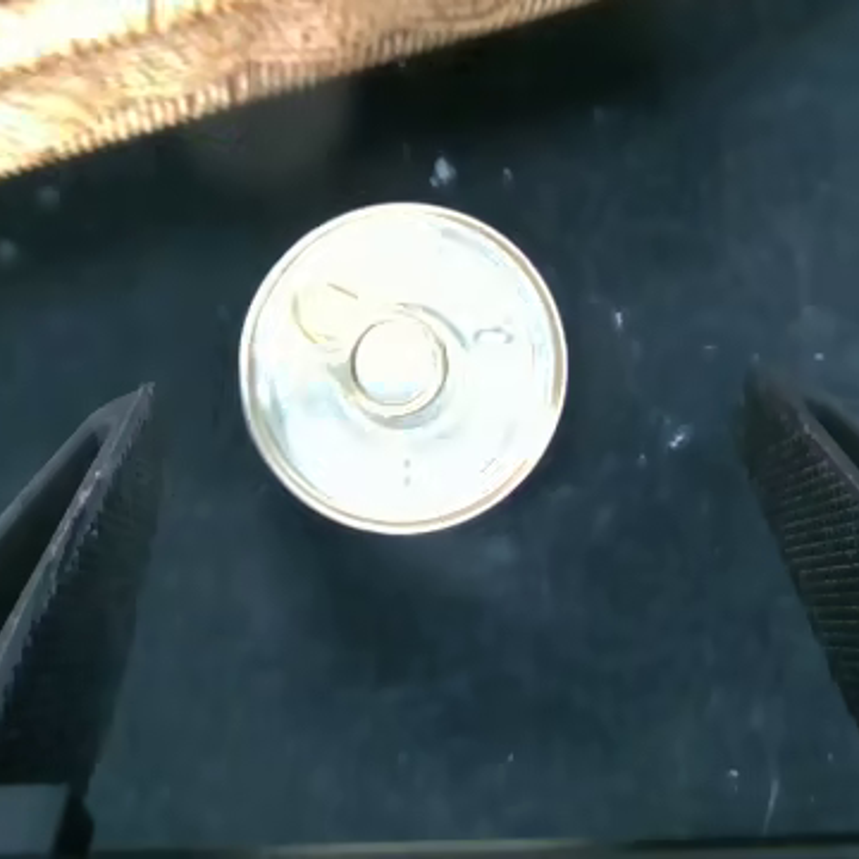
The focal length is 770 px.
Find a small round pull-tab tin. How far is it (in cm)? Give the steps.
Location: (399, 344)
Opposite edges: (404, 204), (404, 533)
Apparent size = 533 − 204 = 329 px
Real size ≈ 6.5 cm
Distance from the camera = focal length × real size ÷ apparent size = 770 × 6.5 ÷ 329 = 15.2 cm
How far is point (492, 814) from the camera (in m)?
0.208
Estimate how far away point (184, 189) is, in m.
0.178
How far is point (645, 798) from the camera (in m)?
0.214
